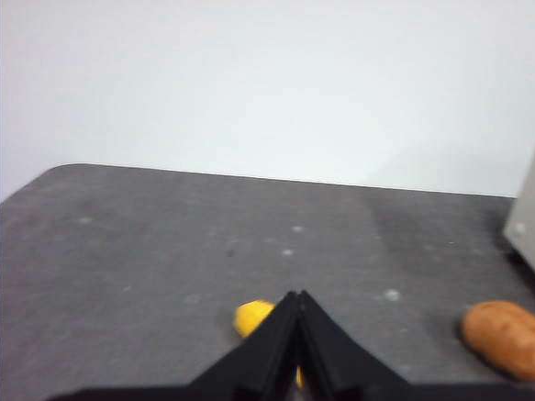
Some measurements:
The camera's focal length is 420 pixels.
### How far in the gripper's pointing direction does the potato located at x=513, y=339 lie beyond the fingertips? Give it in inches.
Approximately 8.7 inches.

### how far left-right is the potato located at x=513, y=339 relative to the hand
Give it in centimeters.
Something like 20.0 centimeters right.

